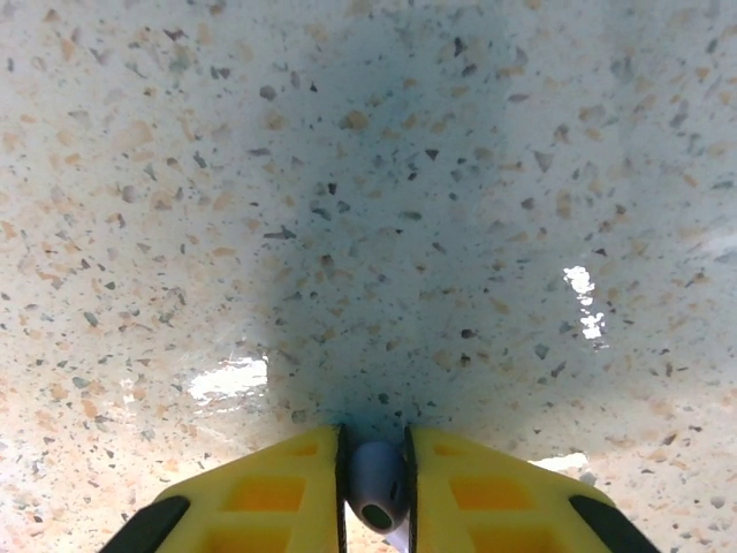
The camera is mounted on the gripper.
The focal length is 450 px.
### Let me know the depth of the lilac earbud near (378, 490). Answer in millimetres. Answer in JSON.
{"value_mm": 82}

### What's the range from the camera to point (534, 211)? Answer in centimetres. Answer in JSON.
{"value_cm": 7.4}

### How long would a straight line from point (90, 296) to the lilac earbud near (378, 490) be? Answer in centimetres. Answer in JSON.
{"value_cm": 6.5}

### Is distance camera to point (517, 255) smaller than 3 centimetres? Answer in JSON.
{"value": false}

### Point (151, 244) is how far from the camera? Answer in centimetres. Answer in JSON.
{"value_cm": 7.9}

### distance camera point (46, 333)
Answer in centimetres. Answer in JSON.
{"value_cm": 8.7}

